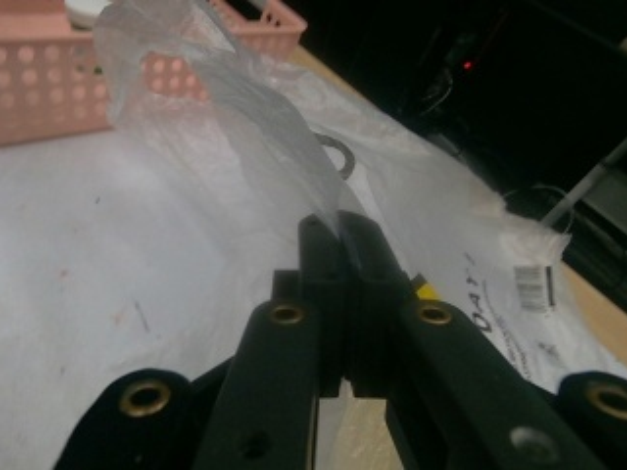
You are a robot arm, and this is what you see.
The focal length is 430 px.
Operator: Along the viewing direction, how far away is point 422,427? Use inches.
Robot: Point 422,427 sits about 2.7 in away.
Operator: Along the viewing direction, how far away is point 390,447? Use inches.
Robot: Point 390,447 sits about 9.2 in away.
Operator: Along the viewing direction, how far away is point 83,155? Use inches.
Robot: Point 83,155 sits about 12.2 in away.
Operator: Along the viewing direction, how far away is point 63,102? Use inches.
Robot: Point 63,102 sits about 11.5 in away.
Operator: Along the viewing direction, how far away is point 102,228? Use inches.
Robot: Point 102,228 sits about 10.7 in away.
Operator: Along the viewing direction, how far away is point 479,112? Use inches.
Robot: Point 479,112 sits about 76.3 in away.
